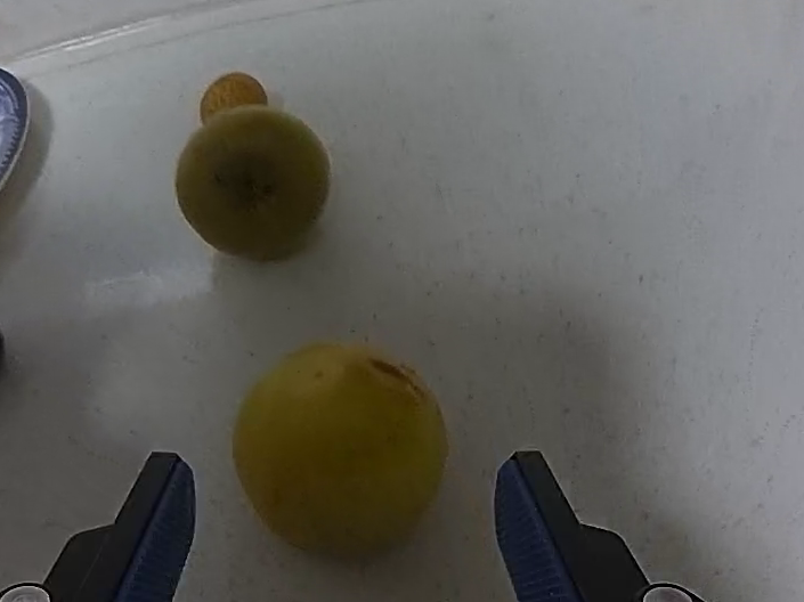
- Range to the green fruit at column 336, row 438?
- The green fruit at column 336, row 438 sits about 136 mm away.
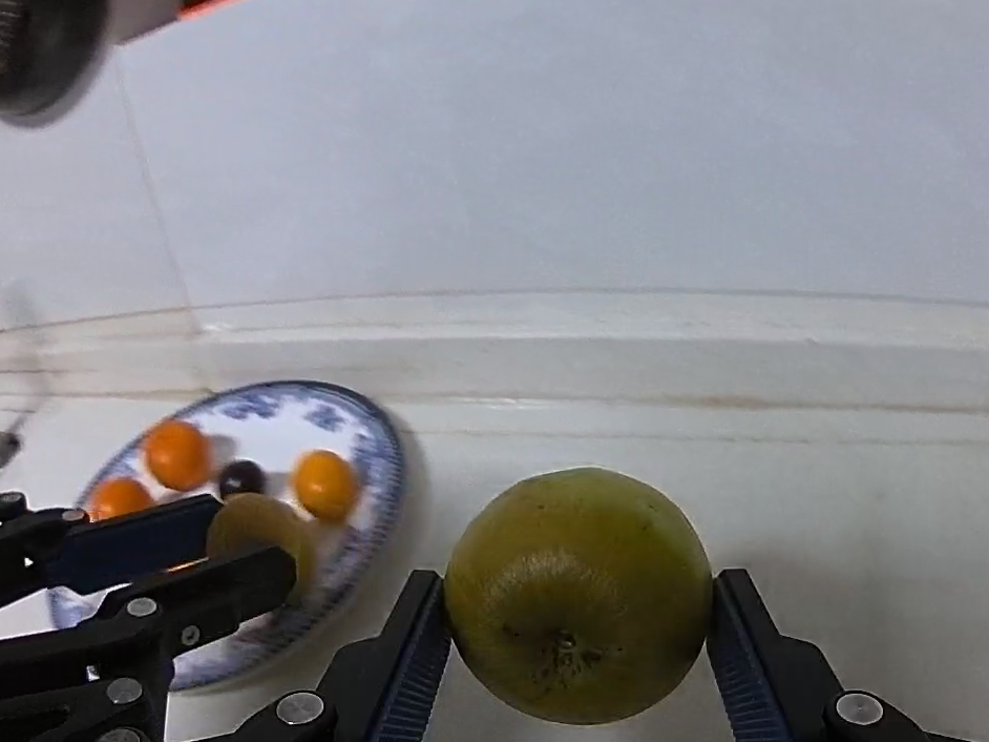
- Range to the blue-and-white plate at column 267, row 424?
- The blue-and-white plate at column 267, row 424 sits about 354 mm away.
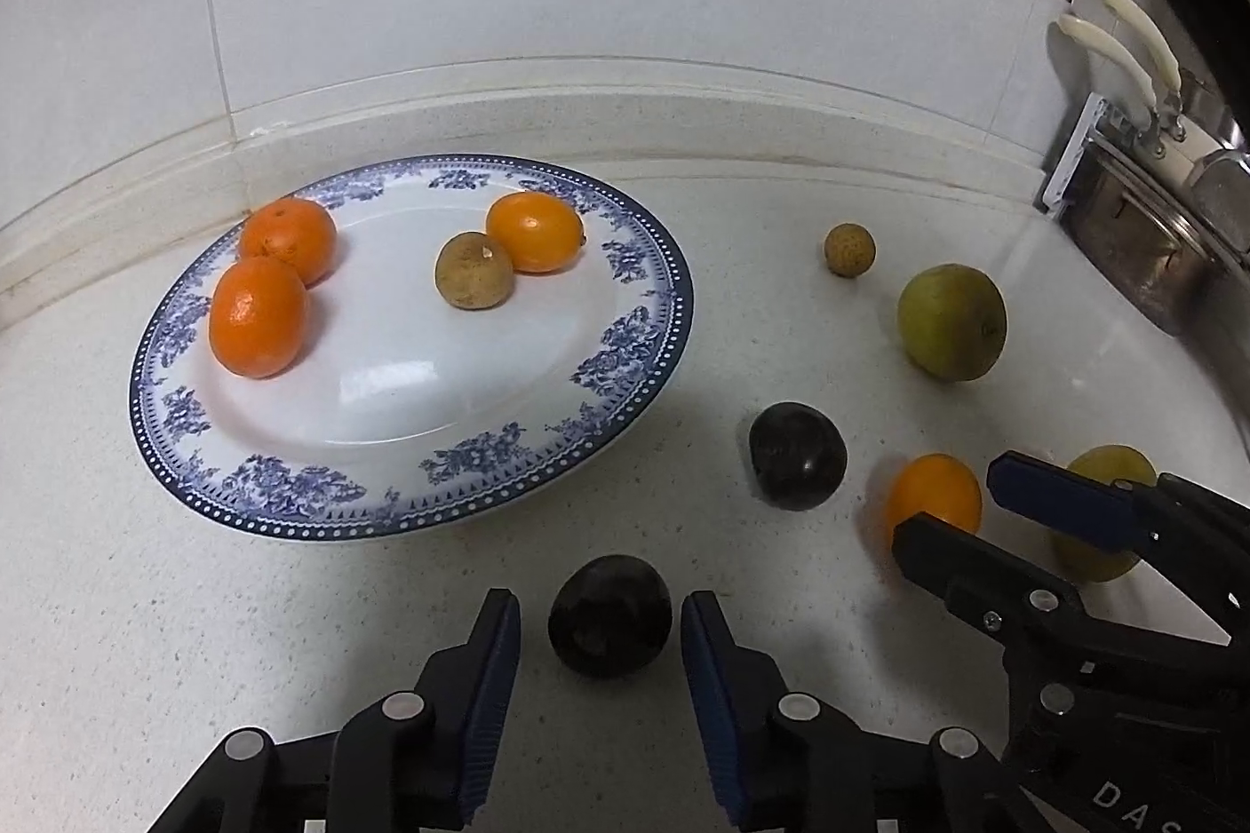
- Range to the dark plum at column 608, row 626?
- The dark plum at column 608, row 626 sits about 105 mm away.
